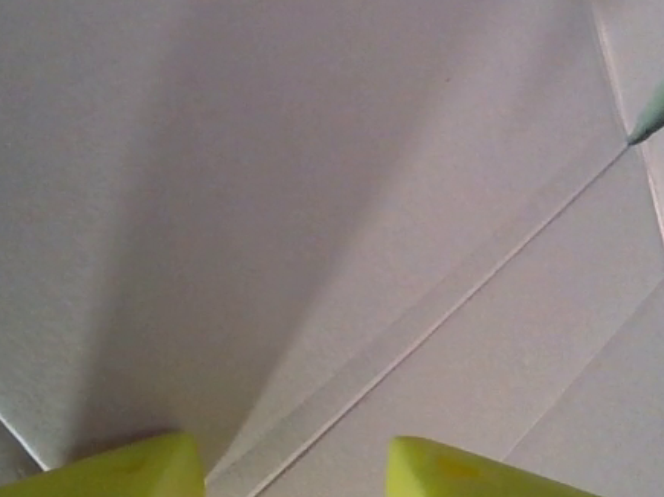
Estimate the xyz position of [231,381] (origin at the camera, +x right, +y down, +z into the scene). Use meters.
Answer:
(-0.016, 0.022, 0.096)

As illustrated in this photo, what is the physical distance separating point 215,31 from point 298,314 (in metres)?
0.048

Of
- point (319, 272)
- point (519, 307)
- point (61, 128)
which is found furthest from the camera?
point (519, 307)

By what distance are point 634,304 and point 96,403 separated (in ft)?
0.444

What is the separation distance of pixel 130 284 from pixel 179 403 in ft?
0.068

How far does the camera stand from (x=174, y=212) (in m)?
0.087

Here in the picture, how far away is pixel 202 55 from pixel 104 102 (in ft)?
0.055

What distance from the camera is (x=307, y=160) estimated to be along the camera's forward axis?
0.100 meters

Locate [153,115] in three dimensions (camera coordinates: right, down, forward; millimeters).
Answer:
(-26, -19, 84)

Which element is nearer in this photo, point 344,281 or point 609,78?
point 344,281

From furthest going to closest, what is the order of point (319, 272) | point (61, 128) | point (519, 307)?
point (519, 307) → point (319, 272) → point (61, 128)

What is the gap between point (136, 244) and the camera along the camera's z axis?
8.5 cm

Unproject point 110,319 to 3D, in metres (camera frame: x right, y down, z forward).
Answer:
(-0.032, 0.010, 0.083)

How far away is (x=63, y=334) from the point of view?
0.080 metres

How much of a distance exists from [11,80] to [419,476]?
0.073 metres

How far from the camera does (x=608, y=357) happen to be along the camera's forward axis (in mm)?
155

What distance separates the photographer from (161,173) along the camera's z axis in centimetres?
8.6

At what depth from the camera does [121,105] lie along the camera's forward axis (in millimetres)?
81

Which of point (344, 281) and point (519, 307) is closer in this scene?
point (344, 281)

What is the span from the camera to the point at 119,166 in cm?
8.2

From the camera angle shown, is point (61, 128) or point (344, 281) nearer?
point (61, 128)

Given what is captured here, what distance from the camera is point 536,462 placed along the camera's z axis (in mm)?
144

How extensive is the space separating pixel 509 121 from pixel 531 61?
1.4 cm
